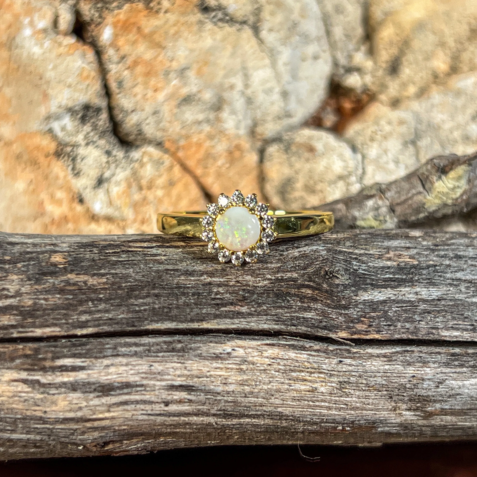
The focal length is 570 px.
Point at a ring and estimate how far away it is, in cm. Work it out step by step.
Location: (243, 226)
Endpoints: (157, 227), (333, 223)
Size in the image = sqrt((333 - 157)**2 + (227 - 223)**2) = 176 px
Real size ~ 2.0 cm
Depth = focal length * real size / size in the image = 570 * 2.0 / 176 = 6.5 cm
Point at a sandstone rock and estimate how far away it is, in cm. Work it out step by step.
Location: (309, 169)
Endpoints: (263, 176), (360, 162)
Size in the image = sqrt((360 - 263)**2 + (176 - 162)**2) = 98 px
Real size ~ 1.6 cm
Depth = focal length * real size / size in the image = 570 * 1.6 / 98 = 9.3 cm
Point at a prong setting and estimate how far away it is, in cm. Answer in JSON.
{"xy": [253, 211], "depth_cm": 6.6}
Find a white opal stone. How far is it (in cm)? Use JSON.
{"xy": [237, 229], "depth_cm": 6.4}
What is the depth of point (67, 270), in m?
0.061
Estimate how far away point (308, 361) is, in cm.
5.9
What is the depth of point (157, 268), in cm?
6.3
